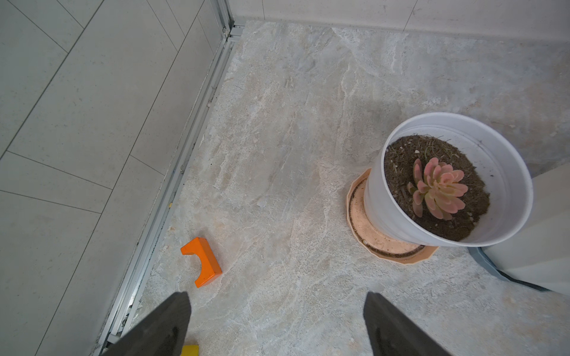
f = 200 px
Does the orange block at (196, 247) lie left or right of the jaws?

left

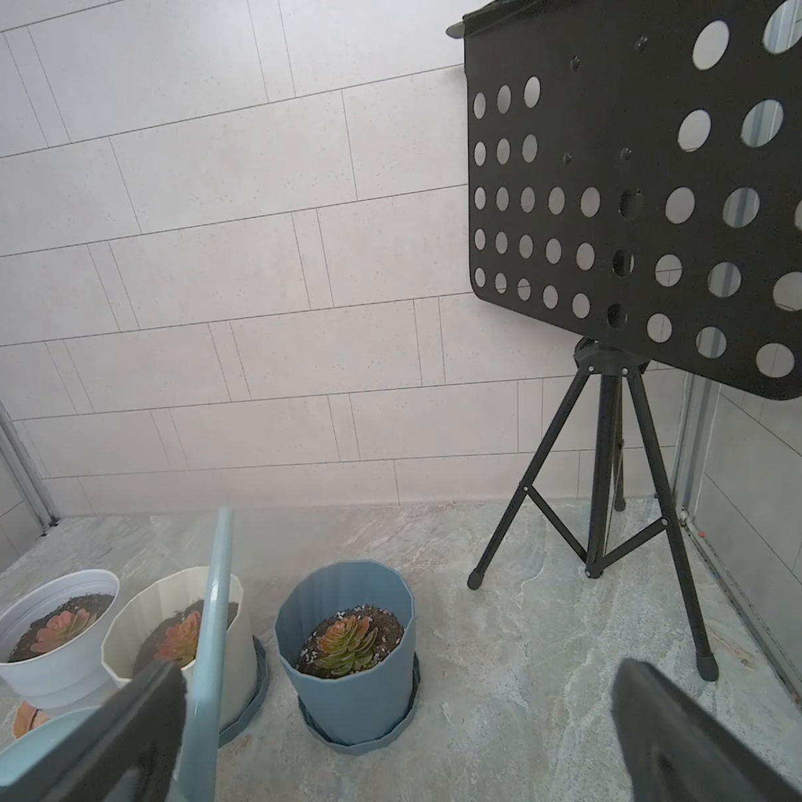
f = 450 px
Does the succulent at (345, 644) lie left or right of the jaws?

left

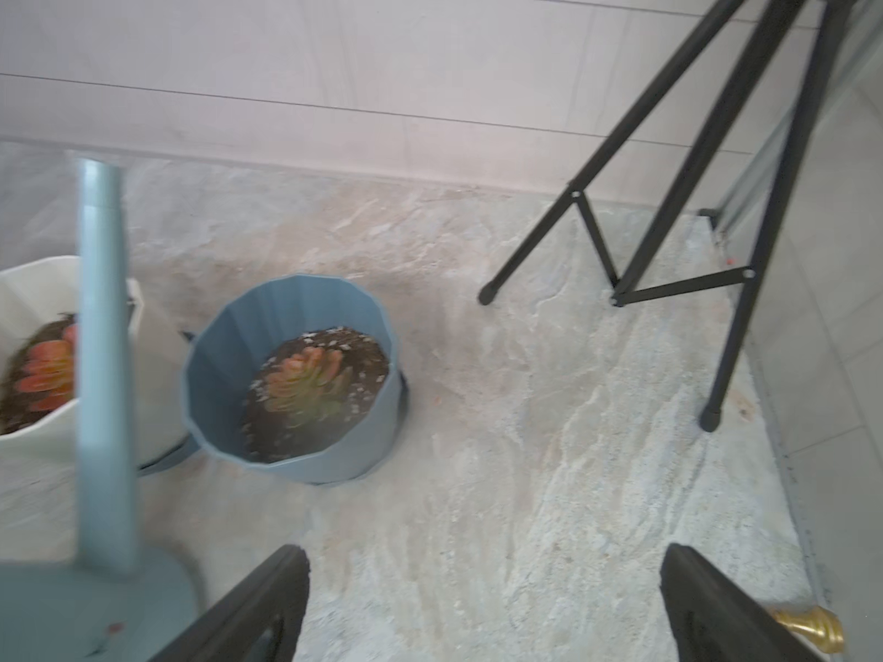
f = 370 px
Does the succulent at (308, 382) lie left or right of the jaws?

left

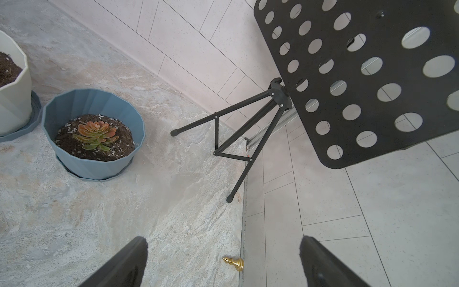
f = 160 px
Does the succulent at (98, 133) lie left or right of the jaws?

left

